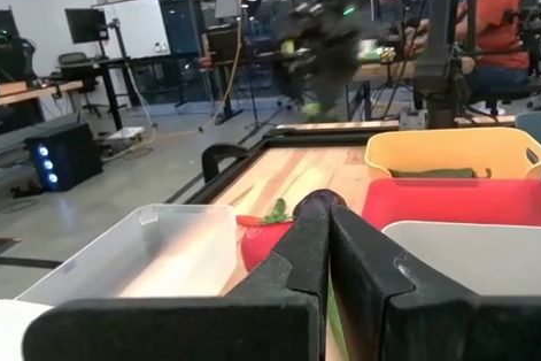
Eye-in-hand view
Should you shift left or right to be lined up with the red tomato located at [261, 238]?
left
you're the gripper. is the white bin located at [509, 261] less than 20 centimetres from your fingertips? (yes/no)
no
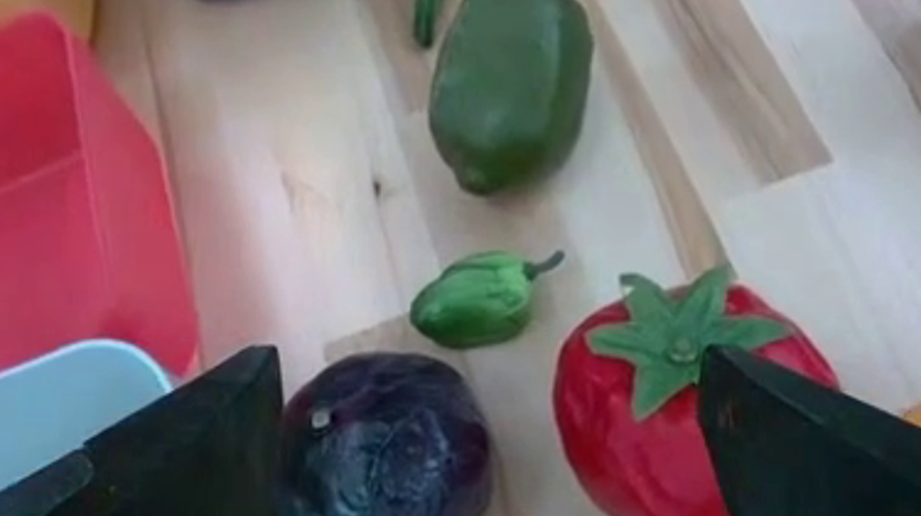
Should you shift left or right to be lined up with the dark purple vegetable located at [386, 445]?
left
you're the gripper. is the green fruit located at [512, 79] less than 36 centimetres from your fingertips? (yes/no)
yes
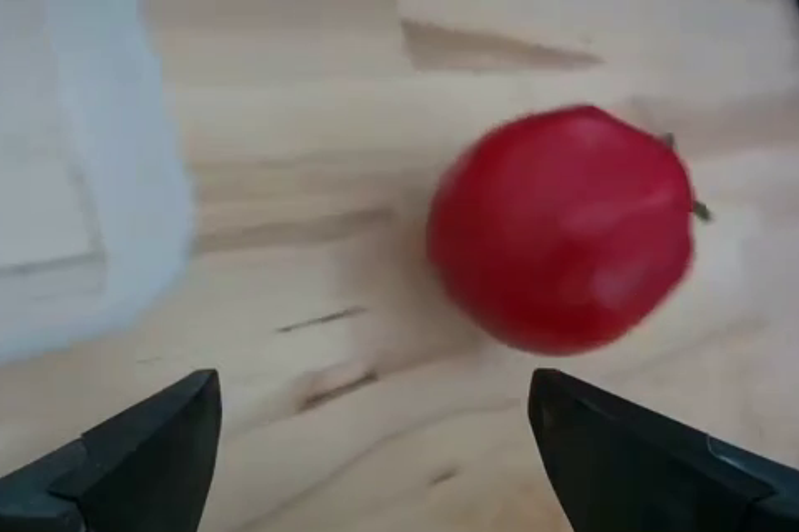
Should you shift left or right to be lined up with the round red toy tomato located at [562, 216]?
right
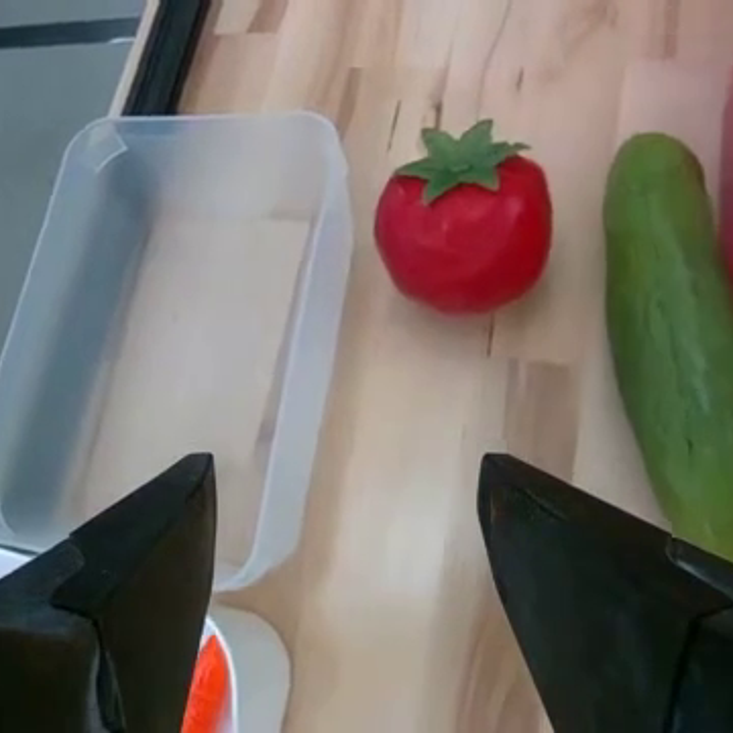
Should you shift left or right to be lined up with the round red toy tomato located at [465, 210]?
right
